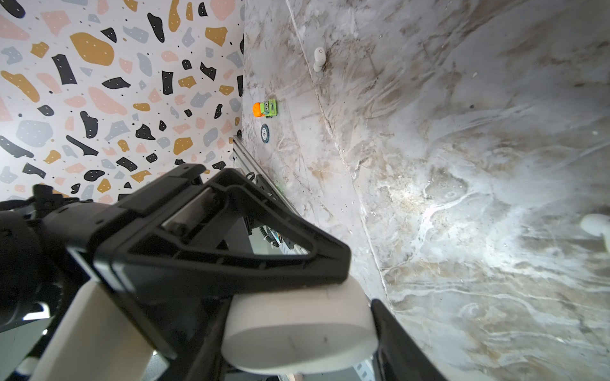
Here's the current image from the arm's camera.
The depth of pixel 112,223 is 8.5 centimetres.
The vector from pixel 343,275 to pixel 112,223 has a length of 9.3 centimetres.
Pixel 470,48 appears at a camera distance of 16.9 centimetres.
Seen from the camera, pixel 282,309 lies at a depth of 7.4 centimetres.
